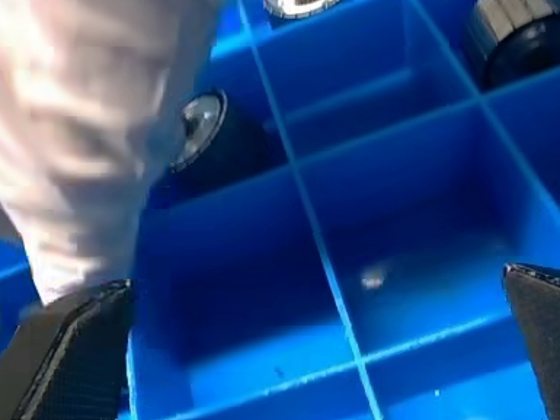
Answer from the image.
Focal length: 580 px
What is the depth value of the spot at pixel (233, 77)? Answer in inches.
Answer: 7.6 in
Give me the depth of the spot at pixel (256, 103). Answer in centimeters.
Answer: 20.1 cm
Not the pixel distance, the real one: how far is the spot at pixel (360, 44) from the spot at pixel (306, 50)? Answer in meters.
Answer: 0.019 m
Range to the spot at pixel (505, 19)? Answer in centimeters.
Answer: 17.8 cm
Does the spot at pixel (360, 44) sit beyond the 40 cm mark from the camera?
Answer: no
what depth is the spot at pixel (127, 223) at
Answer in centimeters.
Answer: 12.0 cm
